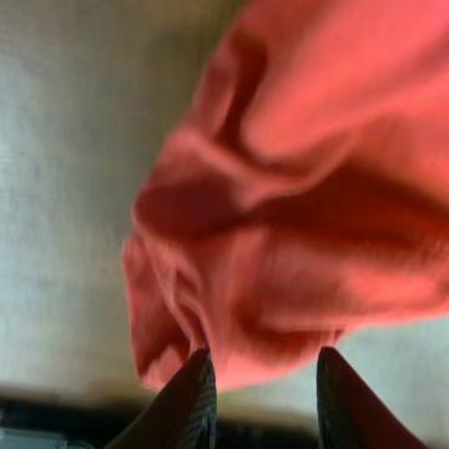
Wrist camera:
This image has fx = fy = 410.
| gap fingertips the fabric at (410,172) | 11.2 centimeters. |
